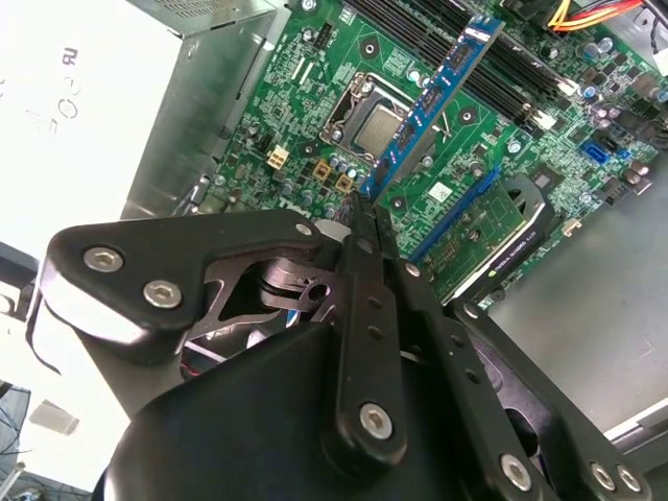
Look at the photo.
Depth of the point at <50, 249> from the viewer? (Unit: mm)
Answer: 71 mm
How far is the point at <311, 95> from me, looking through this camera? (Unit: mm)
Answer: 266 mm
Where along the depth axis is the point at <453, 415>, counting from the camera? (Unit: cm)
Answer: 7.8 cm
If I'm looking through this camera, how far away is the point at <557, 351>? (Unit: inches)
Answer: 10.6 in
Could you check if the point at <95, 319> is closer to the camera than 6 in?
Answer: yes
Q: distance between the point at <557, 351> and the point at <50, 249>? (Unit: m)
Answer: 0.288 m
